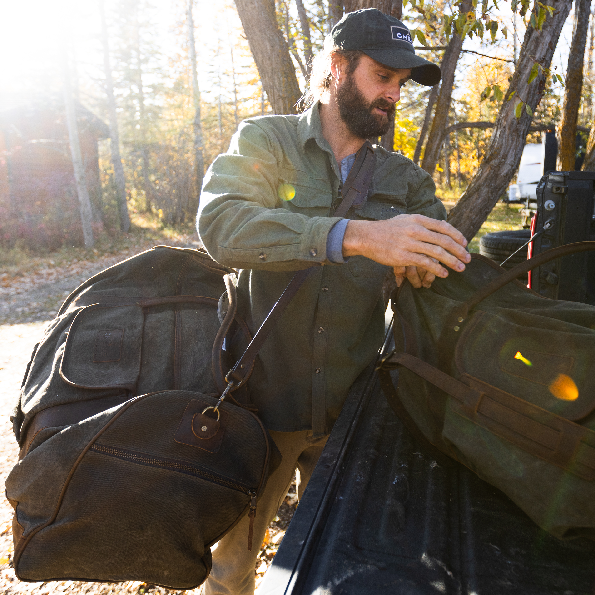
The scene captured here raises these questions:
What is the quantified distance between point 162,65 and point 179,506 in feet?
109

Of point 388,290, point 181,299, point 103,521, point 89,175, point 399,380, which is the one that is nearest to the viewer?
point 103,521

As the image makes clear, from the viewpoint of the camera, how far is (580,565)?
1.06 m

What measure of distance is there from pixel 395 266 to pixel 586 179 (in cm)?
158

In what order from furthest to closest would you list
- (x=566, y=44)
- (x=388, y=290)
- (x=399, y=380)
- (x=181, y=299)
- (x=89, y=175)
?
1. (x=89, y=175)
2. (x=566, y=44)
3. (x=388, y=290)
4. (x=181, y=299)
5. (x=399, y=380)

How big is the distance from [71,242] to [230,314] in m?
14.9

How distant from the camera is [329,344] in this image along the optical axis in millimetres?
1951

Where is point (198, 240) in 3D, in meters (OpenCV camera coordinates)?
(-3.14, -1.80, 14.50)

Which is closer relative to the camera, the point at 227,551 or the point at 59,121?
the point at 227,551

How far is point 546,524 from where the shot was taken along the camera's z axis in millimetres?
1057

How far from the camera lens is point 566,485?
40.1 inches

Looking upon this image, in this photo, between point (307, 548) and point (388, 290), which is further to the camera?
point (388, 290)

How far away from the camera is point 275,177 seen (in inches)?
75.0

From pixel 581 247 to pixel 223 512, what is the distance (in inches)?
54.6

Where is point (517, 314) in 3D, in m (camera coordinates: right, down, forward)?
(0.65, 0.05, 1.35)

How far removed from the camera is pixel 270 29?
3.73m

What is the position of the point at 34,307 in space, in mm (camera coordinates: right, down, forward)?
(-4899, 180, 8500)

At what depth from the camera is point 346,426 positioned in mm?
1664

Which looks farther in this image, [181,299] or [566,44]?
[566,44]

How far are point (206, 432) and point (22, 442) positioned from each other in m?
0.61

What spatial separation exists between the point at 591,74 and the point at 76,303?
19.8m

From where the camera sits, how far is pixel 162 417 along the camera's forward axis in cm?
147

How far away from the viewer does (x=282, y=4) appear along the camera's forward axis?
590cm
